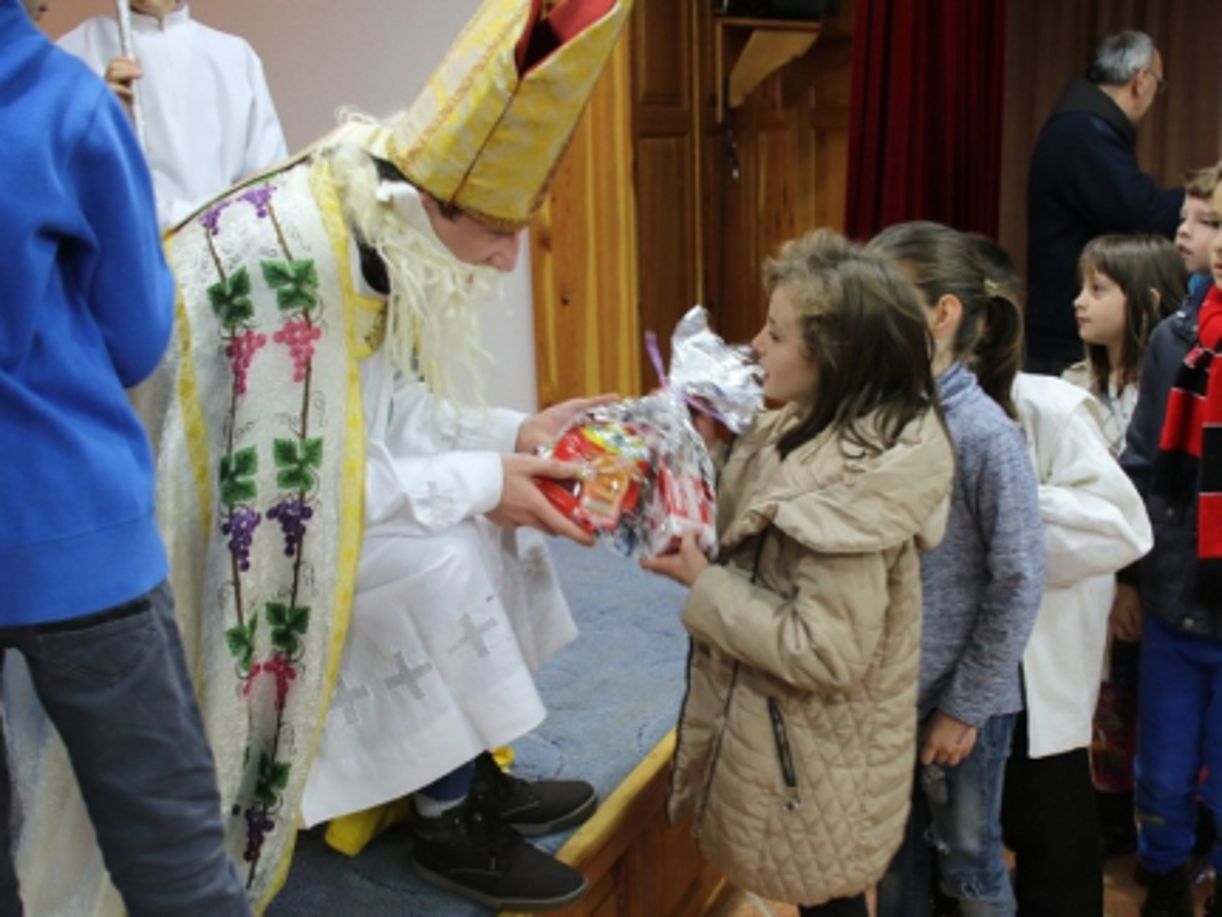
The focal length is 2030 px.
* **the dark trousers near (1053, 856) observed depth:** 3.283 meters
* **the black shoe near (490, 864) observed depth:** 3.021 meters
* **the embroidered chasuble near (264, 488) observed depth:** 2.770 meters
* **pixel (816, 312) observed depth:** 2.779 meters
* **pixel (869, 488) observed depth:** 2.723 meters
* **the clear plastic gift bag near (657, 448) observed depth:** 2.885 meters
